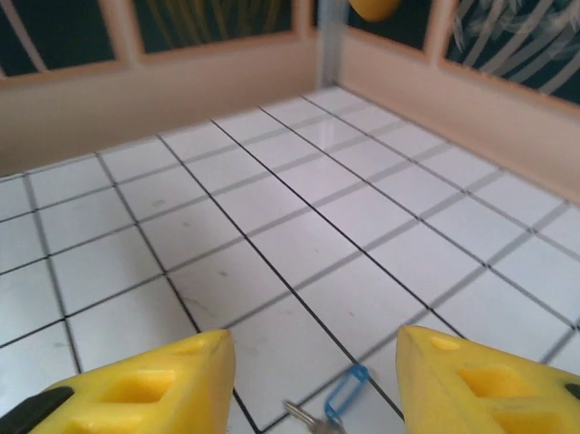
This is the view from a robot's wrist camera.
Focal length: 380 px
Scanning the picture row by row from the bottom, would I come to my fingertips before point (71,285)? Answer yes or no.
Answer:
Yes.
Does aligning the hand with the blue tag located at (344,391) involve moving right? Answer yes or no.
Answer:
yes
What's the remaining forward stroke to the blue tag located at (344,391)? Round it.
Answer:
6 in along the approach axis.
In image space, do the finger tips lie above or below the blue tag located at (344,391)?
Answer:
In the photo, the finger tips are above the blue tag located at (344,391).
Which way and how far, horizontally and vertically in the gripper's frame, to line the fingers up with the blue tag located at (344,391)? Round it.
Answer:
It's 1 in to the right and 8 in down in the gripper's frame.
